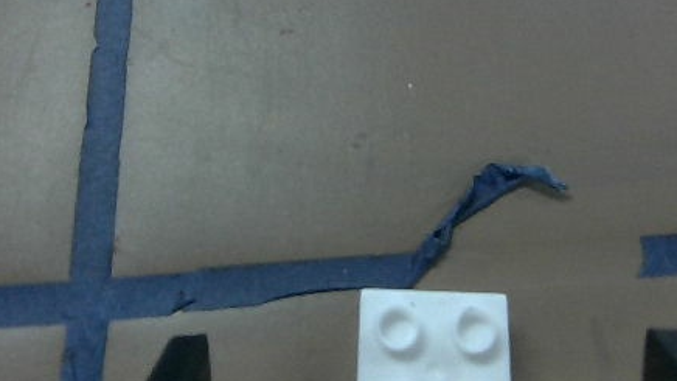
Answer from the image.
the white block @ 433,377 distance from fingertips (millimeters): 9
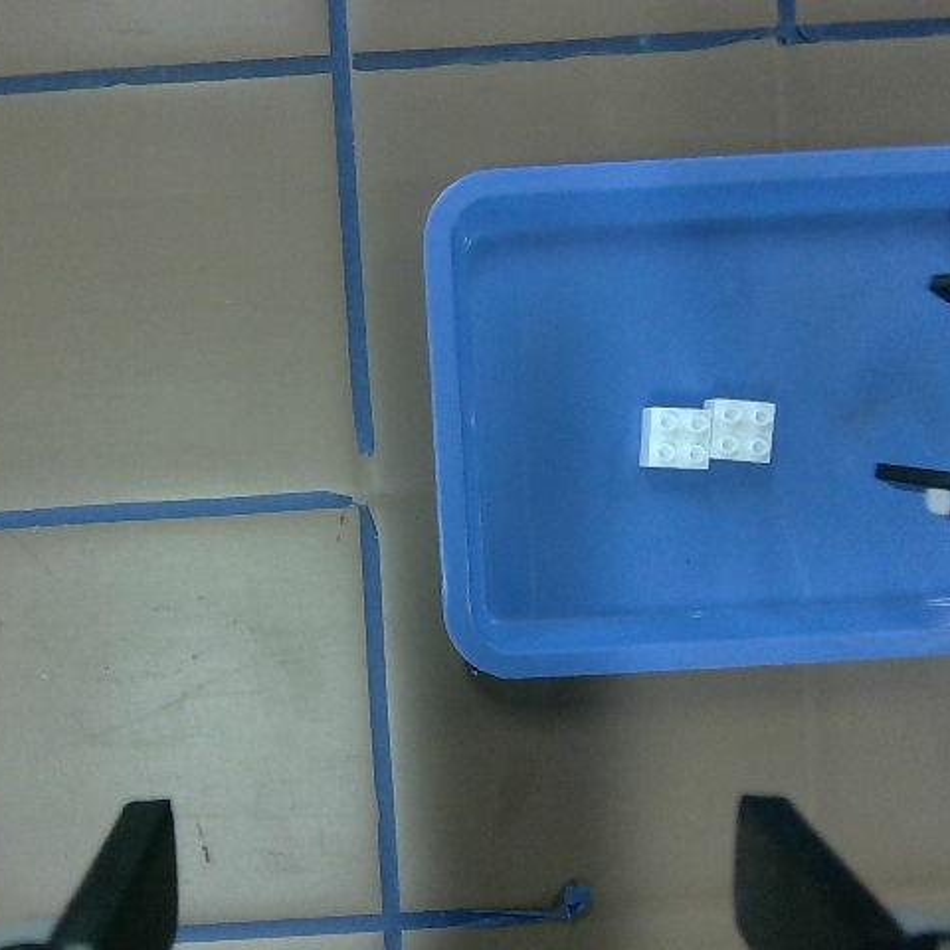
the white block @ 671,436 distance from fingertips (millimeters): 367
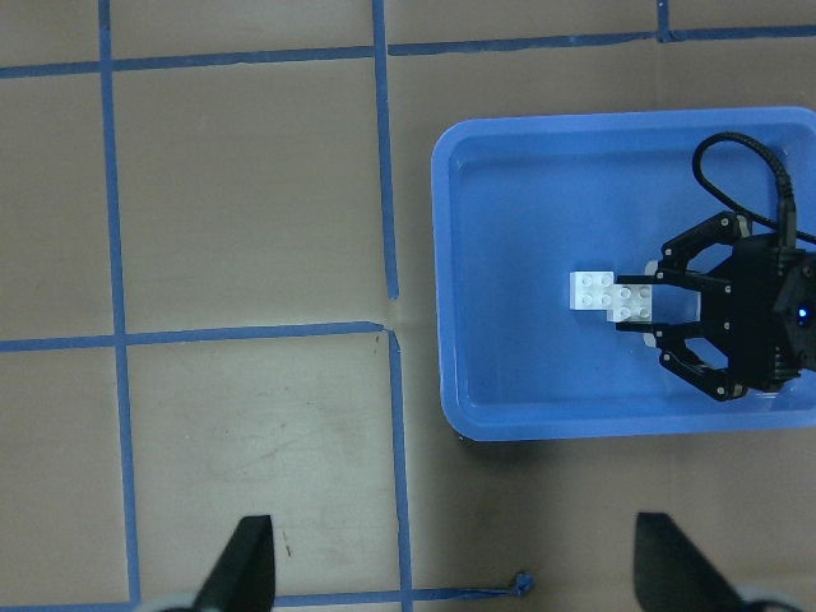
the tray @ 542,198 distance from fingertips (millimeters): 401
